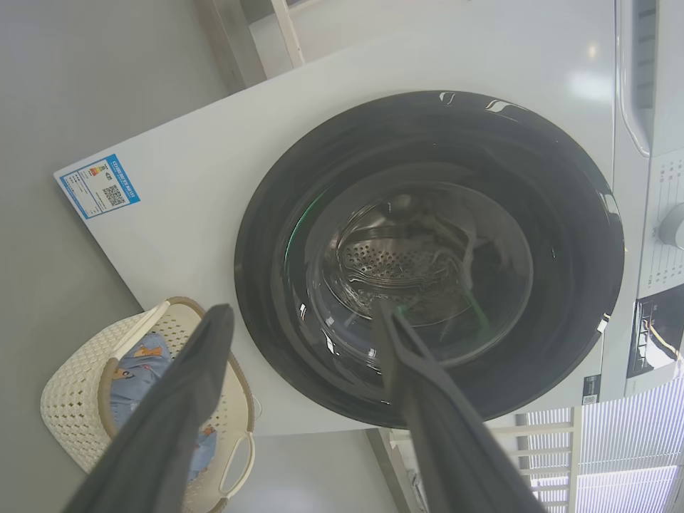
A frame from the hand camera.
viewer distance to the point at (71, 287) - 0.470 m.
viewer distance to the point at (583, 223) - 0.401 m.
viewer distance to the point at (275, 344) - 0.512 m.
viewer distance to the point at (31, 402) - 0.378 m.
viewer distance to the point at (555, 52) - 0.362 m.
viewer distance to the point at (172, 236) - 0.489 m.
